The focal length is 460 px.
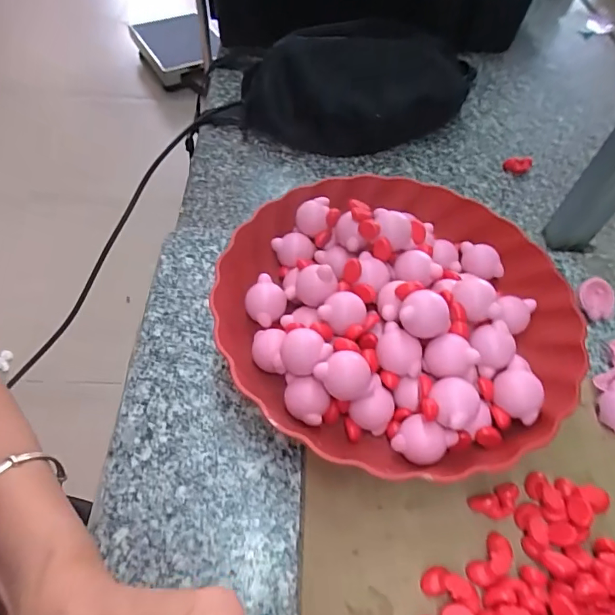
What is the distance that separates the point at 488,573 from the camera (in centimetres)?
25.6

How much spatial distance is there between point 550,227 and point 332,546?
1.131ft

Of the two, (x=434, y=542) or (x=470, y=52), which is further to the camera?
(x=470, y=52)

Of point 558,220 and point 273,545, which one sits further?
point 558,220

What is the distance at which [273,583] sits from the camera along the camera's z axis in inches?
10.10

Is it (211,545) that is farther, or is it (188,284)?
(188,284)

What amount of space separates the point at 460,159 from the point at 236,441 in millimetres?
403

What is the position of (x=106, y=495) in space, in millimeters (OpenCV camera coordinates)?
(-119, 111, 275)

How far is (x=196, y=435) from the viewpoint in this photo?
0.300 m

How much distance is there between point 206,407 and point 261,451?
0.047m

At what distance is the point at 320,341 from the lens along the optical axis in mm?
289

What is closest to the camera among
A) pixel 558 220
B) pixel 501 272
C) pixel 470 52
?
pixel 501 272

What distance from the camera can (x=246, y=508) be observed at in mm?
277

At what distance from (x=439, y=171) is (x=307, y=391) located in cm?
33.3

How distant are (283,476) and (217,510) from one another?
0.144 ft

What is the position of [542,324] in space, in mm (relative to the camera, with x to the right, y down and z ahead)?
(169, 12, 333)

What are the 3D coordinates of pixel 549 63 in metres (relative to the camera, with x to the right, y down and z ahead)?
(0.349, -0.352, 0.670)

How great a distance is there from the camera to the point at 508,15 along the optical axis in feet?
2.126

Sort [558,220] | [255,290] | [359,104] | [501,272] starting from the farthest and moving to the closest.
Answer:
1. [359,104]
2. [558,220]
3. [501,272]
4. [255,290]

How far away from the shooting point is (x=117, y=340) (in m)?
1.283

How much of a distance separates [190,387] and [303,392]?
0.083 metres

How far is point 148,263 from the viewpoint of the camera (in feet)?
4.056

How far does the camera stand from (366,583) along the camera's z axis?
256 mm
